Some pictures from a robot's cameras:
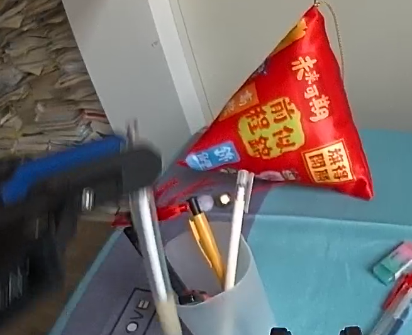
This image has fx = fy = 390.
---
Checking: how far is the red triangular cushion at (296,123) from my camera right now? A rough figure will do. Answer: 0.37 meters
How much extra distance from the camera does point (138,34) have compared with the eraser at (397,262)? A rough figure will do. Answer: 0.43 meters
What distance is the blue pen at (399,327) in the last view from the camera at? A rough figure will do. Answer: 0.26 meters
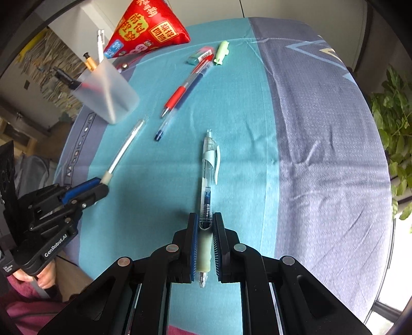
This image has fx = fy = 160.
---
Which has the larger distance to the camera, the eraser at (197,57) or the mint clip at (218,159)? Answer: the eraser
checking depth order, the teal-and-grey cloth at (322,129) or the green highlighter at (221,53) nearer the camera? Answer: the teal-and-grey cloth
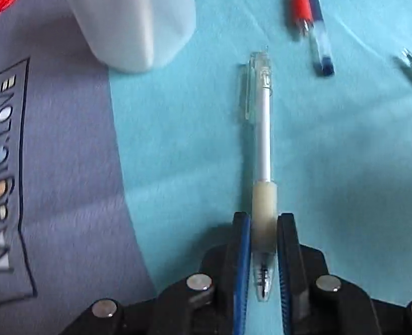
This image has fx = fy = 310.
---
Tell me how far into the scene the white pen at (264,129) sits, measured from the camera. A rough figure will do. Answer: 0.15 meters
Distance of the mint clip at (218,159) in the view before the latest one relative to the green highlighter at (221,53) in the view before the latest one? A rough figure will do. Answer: 0.18 meters
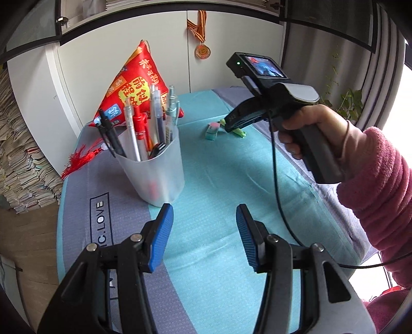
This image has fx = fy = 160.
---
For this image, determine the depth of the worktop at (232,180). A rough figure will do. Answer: 0.24 meters
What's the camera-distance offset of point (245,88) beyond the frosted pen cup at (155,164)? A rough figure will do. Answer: 0.34 meters
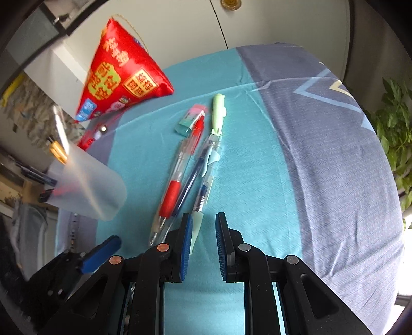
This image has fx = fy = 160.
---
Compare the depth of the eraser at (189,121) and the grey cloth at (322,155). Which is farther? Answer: the eraser
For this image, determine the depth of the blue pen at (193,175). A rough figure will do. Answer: 0.16 meters
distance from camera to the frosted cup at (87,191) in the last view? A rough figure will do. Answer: 0.13 meters
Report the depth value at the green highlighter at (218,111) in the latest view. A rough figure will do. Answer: 0.18 meters
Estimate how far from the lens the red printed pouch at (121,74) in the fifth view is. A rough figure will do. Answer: 0.19 meters
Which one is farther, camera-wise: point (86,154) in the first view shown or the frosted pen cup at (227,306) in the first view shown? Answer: the frosted pen cup at (227,306) in the first view shown
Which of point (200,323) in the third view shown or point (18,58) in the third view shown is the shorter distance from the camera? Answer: point (200,323) in the third view shown
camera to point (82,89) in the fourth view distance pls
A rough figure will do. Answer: 0.42 meters
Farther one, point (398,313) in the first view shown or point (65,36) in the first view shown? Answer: point (65,36) in the first view shown
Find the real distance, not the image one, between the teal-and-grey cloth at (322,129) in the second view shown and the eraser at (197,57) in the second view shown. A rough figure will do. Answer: 0.20 meters
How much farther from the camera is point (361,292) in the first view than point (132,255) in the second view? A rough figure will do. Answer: 0.16 meters
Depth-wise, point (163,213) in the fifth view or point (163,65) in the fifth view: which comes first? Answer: point (163,213) in the fifth view
